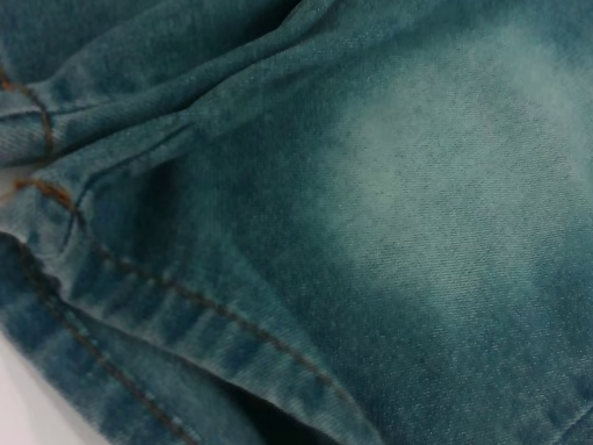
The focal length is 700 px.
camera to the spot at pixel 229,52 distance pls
~8.5 inches.

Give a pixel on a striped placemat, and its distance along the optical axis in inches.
Striped placemat not found.

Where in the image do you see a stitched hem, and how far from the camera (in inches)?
130,330, 7.5 inches

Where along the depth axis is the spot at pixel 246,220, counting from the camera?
~8.5 inches.

